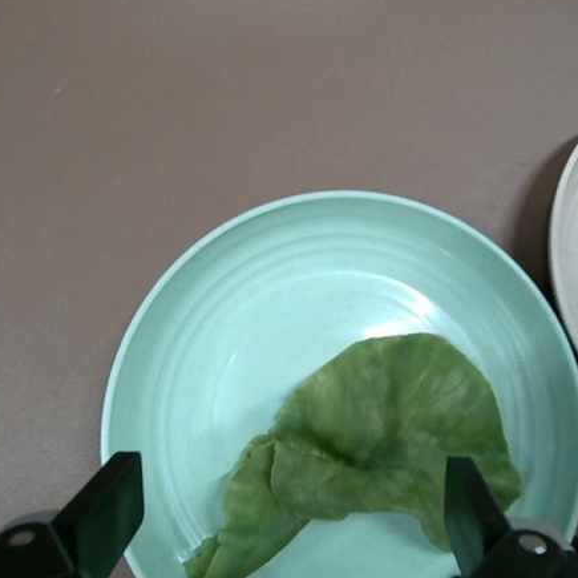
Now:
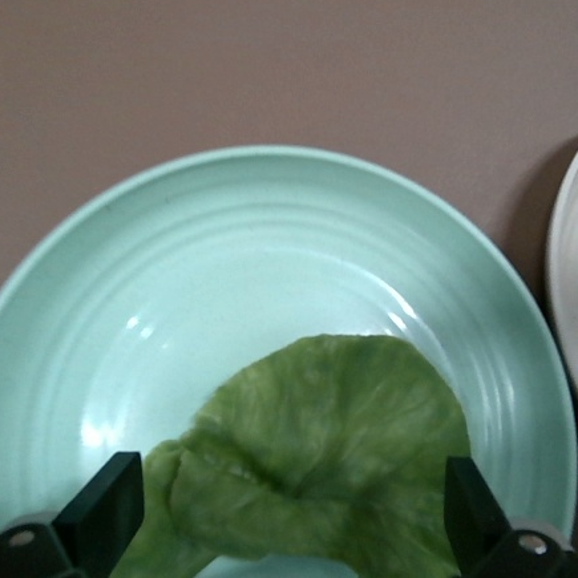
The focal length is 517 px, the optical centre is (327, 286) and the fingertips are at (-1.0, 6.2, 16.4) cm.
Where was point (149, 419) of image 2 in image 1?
[243, 419]
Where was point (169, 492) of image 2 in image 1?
[269, 474]
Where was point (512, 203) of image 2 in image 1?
[517, 207]
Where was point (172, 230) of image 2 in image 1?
[241, 267]
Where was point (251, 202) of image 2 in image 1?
[301, 237]
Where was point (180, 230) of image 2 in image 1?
[247, 267]
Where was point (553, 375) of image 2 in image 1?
[562, 352]
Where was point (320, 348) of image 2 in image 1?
[370, 350]
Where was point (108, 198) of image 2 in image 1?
[192, 252]
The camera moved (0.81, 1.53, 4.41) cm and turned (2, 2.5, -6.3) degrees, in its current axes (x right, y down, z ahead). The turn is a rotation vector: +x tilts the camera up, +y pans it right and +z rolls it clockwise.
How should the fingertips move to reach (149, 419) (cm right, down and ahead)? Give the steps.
In image 1: (243, 419)
Lens distortion: small
Without the rotation = (243, 419) rotated by (-2, -2.5, 6.3) degrees = (203, 428)
Shift in x = 203 − 149 = 54 px
Pixels from centre = 203 − 327 = -124 px
Depth = (focal length × move right − pixels from centre × move ahead) ÷ shift = (517 × 0.81 − (-124) × 4.41) ÷ 54 = (418.77 − (-546.84)) ÷ 54 = 965.61 ÷ 54 = 17.9 cm
Right of the camera = (x − centre x) × depth ÷ focal length = (149 − 327) × 17.9 ÷ 517 = -6.2 cm
Down from the camera = (y − centre y) × depth ÷ focal length = (419 − 286) × 17.9 ÷ 517 = 4.6 cm
Offset = (right, down, depth) − fingertips = (-6.2, 4.6, 17.9) − (-1.0, 6.2, 16.4) = (-5.2, -1.6, 1.5) cm
Is that point where the fingertips would close? no
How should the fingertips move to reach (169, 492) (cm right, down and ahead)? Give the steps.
In image 1: (269, 474)
Lens distortion: small
Without the rotation = (269, 474) rotated by (-2, -2.5, 6.3) degrees = (223, 487)
Shift in x = 223 − 169 = 54 px
Pixels from centre = 223 − 327 = -104 px
Depth = (focal length × move right − pixels from centre × move ahead) ÷ shift = (517 × 0.81 − (-104) × 4.41) ÷ 54 = (418.77 − (-458.64)) ÷ 54 = 877.41 ÷ 54 = 16.2 cm
Right of the camera = (x − centre x) × depth ÷ focal length = (169 − 327) × 16.2 ÷ 517 = -5.0 cm
Down from the camera = (y − centre y) × depth ÷ focal length = (492 − 286) × 16.2 ÷ 517 = 6.5 cm
Offset = (right, down, depth) − fingertips = (-5.0, 6.5, 16.2) − (-1.0, 6.2, 16.4) = (-4.0, 0.3, -0.2) cm
Is that point where the fingertips would close? maybe
